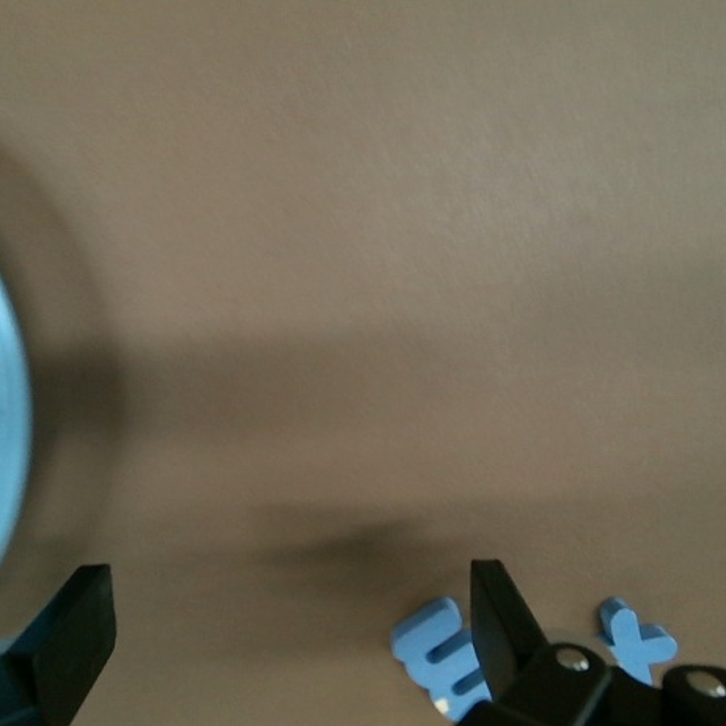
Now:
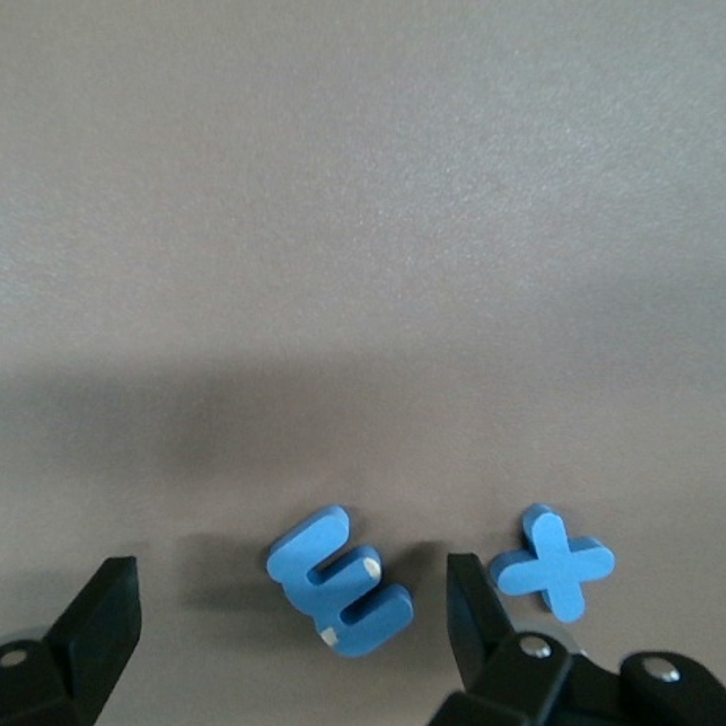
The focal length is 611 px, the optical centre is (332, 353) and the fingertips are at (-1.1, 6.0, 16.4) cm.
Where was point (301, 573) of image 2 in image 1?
[420, 654]
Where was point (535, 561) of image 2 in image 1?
[611, 647]
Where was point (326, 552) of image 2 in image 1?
[442, 638]
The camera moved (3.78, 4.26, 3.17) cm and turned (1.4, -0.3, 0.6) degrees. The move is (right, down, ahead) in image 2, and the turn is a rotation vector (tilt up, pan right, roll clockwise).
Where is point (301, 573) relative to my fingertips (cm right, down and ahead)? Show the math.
Match in image 1: (420, 654)
Lens distortion: small
With the camera's turn undone = (420, 654) rotated by (-1.4, 0.3, -0.6) degrees = (428, 672)
Shift in x = 428 - 301 = 127 px
Pixels from centre = 428 - 332 = 96 px
Depth = (focal length * move right - pixels from centre * move ahead) / shift = (611 * 3.78 - 96 * 3.17) / 127 = (2309.58 - 304.32) / 127 = 2005.26 / 127 = 15.8 cm
Right of the camera = (x - centre x) * depth / focal length = (301 - 332) * 15.8 / 611 = -0.8 cm
Down from the camera = (y - centre y) * depth / focal length = (573 - 353) * 15.8 / 611 = 5.7 cm
From the fingertips = (right, down, depth) - fingertips = (-0.8, 5.7, 15.8) - (-1.1, 6.0, 16.4) = (0.3, -0.3, -0.6) cm
Between the fingers? yes
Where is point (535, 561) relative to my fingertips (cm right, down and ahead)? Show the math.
Match in image 1: (611, 647)
Lens distortion: small
With the camera's turn undone = (611, 647) rotated by (-1.4, 0.3, -0.6) degrees = (621, 663)
Shift in y = 663 - 561 = 102 px
Pixels from centre = 663 - 353 = 310 px
Depth = (focal length * move down - pixels from centre * move ahead) / shift = (611 * 4.26 - 310 * 3.17) / 102 = (2602.86 - 982.7) / 102 = 1620.16 / 102 = 15.9 cm
Right of the camera = (x - centre x) * depth / focal length = (535 - 332) * 15.9 / 611 = 5.3 cm
Down from the camera = (y - centre y) * depth / focal length = (561 - 353) * 15.9 / 611 = 5.4 cm
From the fingertips = (right, down, depth) - fingertips = (5.3, 5.4, 15.9) - (-1.1, 6.0, 16.4) = (6.4, -0.6, -0.5) cm
Between the fingers? no
